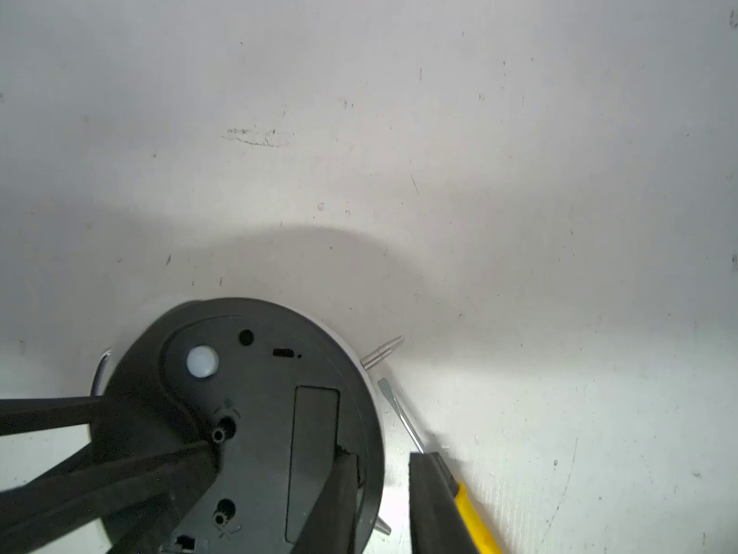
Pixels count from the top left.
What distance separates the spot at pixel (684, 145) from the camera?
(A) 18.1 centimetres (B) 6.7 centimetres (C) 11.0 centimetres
A
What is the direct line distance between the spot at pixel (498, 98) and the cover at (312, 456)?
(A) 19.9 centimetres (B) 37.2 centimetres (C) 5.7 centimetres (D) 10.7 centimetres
A
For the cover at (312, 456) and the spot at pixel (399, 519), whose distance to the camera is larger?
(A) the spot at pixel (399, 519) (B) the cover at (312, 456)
B
